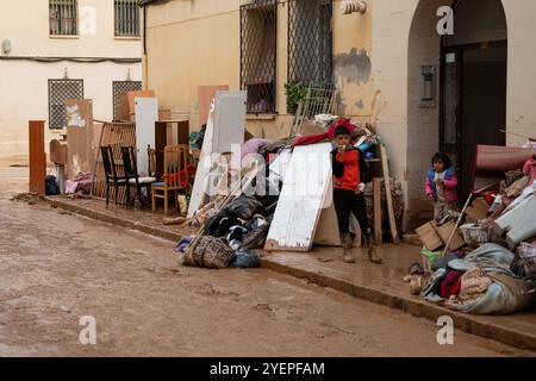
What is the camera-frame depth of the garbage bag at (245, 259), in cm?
1118.0
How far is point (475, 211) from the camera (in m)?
9.727
